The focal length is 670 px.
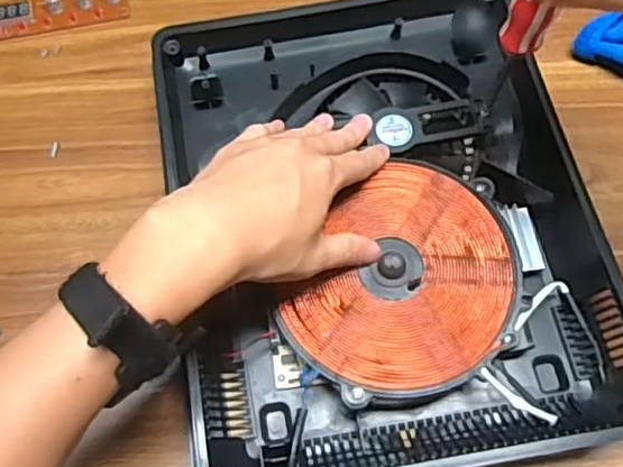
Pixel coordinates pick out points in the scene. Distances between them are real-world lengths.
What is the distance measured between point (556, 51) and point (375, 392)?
0.33m

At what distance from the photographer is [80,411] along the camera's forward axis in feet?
0.98

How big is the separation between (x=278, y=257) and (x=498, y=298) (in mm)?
152

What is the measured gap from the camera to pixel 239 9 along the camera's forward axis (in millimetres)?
569

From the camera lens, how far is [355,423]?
43.1 cm

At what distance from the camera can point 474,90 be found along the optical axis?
50.5cm

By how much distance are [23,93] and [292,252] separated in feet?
1.03

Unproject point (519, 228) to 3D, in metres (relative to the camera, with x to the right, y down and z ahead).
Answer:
(0.138, -0.003, 0.455)

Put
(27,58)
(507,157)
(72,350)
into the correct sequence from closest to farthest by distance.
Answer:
(72,350) → (507,157) → (27,58)

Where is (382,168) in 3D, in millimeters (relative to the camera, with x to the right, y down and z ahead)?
(48, -44, 460)

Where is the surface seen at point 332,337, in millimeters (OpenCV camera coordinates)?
(13, 64, 414)

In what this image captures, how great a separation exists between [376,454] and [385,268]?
0.12m

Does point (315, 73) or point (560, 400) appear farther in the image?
point (315, 73)

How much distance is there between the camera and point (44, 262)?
19.13 inches

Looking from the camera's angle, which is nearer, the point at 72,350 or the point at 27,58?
the point at 72,350

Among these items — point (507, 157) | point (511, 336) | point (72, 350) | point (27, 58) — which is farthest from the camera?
point (27, 58)

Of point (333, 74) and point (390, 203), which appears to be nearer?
point (390, 203)

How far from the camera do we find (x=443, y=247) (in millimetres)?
436

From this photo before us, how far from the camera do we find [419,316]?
1.382 ft

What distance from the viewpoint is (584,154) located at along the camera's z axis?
20.33 inches

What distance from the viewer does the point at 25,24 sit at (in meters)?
0.56

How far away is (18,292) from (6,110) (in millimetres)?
157

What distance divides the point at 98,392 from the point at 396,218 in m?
0.22
